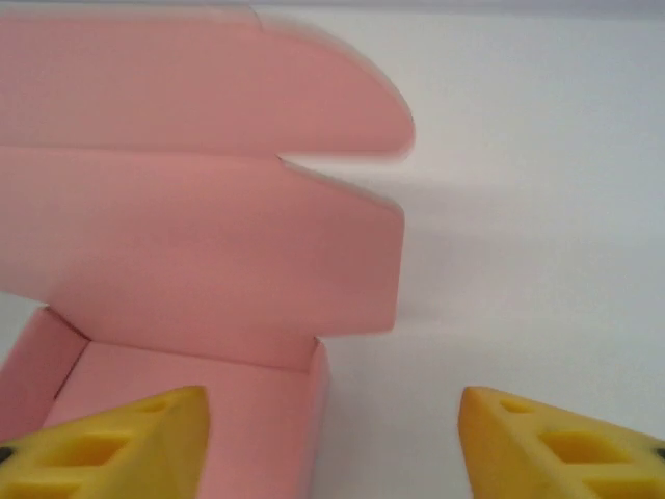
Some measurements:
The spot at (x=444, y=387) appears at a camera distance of two hundred four millimetres.
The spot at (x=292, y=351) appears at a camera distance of one hundred ninety-two millimetres.
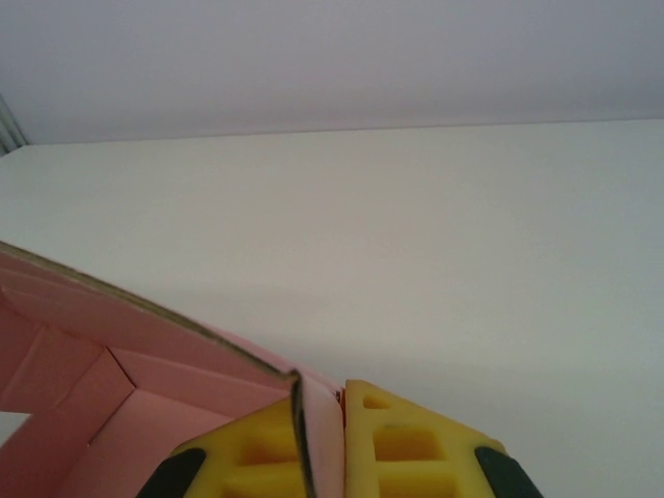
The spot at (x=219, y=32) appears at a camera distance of five hundred forty millimetres.
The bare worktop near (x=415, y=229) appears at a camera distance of three hundred thirty-three millimetres.
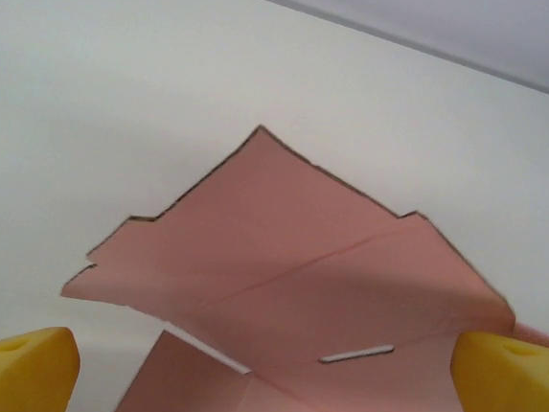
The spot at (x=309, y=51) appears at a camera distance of four hundred twelve millimetres.
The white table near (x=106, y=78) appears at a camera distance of three hundred two millimetres.
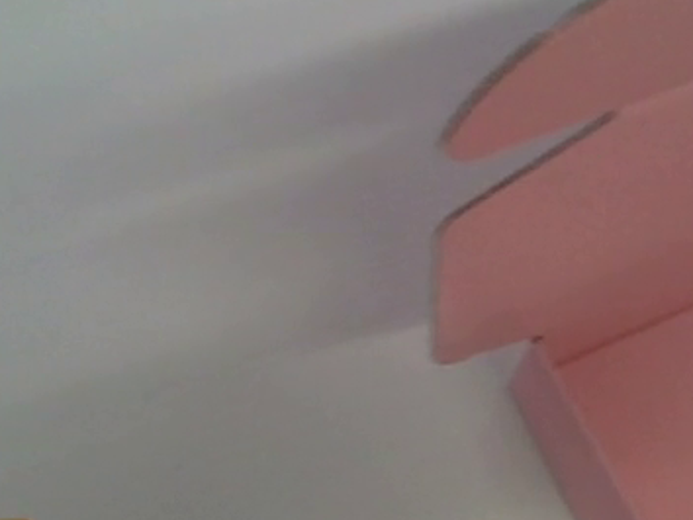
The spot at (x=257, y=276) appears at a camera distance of two hundred seventy-two millimetres.
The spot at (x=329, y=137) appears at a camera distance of two hundred ninety-five millimetres.
